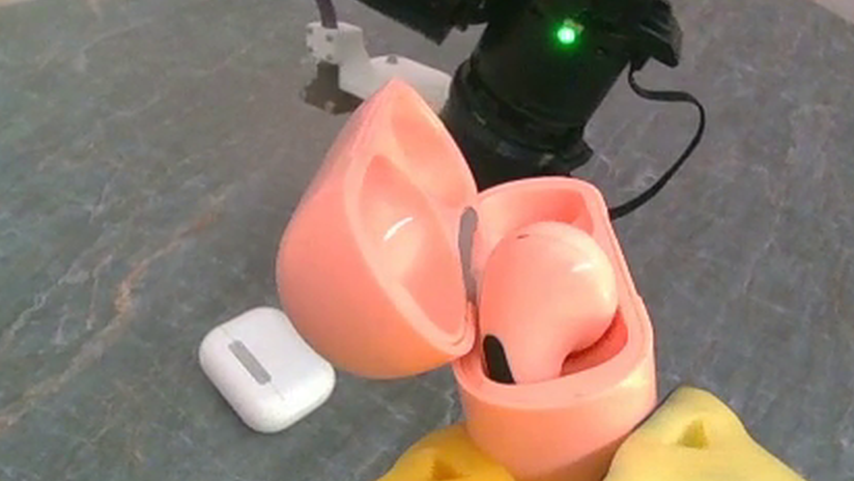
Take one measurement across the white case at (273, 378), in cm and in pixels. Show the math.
Physical span ≈ 5.7 cm
Opposite edges: (224, 323), (305, 415)
Apparent span = sqrt((305 - 224)^2 + (415 - 323)^2) = 123 px
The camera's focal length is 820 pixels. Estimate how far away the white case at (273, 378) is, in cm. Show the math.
Distance = focal length * physical span / apparent span = 820 * 5.7 / 123 = 38.0 cm
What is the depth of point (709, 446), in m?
0.08
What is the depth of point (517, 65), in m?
0.31
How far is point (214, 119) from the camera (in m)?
0.50
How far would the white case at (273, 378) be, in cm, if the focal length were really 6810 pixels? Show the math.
Distance = focal length * physical span / apparent span = 6810 * 5.7 / 123 = 315.6 cm
